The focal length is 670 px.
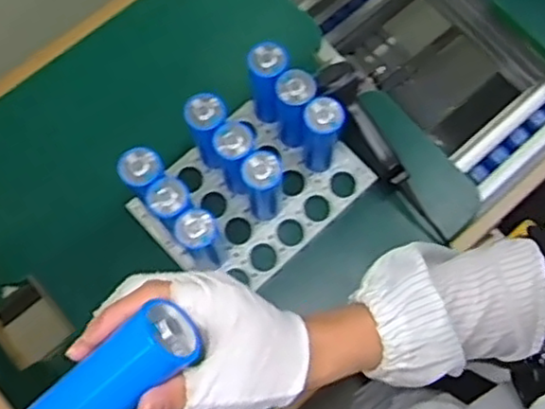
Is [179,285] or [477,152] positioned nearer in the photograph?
[179,285]

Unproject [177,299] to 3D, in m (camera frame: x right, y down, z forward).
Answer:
(-0.053, 0.054, 0.379)

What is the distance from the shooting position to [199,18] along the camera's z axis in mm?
905

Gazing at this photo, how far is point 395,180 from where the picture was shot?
2.557 feet

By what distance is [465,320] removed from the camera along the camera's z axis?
45.7 centimetres

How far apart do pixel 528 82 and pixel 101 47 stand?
0.62m

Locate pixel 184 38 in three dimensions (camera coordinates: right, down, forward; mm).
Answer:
(-119, -224, 908)

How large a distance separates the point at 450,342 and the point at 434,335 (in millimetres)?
14

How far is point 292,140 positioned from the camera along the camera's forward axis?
0.79 metres

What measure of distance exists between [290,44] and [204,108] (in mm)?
244

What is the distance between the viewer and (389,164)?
2.552ft

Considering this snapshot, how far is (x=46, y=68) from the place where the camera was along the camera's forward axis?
0.88 metres

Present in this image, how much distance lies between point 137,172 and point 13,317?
0.878 feet

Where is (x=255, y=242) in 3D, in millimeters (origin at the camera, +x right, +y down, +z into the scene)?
(-19, 44, 774)

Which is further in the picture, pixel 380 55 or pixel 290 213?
pixel 380 55

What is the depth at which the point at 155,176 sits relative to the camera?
0.66m

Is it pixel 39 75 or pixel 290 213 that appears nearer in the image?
pixel 290 213

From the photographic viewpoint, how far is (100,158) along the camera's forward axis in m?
0.91

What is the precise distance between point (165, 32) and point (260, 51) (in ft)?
0.86

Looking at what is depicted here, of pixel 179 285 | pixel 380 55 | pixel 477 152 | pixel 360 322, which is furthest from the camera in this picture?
pixel 380 55

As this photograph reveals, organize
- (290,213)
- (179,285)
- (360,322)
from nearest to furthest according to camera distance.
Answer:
1. (179,285)
2. (360,322)
3. (290,213)

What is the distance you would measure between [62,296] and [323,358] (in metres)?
0.44

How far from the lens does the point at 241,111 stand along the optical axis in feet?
2.65
